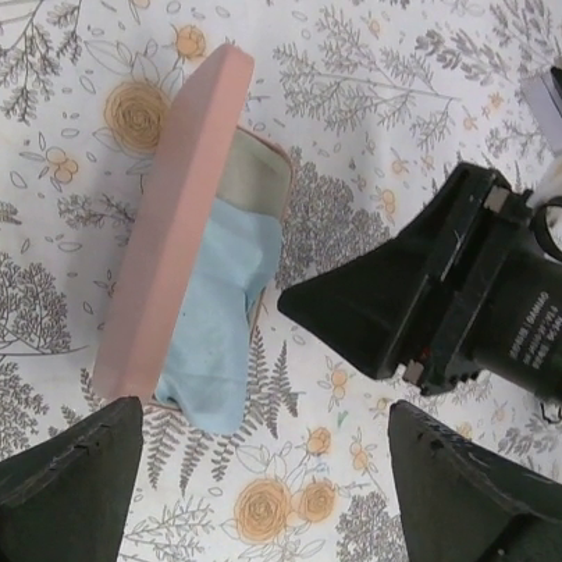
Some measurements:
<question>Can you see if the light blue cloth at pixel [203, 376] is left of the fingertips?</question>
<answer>Yes</answer>
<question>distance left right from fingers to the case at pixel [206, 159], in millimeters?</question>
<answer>24 mm to the left</answer>
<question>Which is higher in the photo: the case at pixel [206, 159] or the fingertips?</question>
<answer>The case at pixel [206, 159]</answer>
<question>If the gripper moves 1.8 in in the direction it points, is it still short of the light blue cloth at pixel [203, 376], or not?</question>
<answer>Yes</answer>
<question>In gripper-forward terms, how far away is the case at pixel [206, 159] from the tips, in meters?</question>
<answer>0.116 m</answer>
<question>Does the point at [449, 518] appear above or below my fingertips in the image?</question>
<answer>Below</answer>
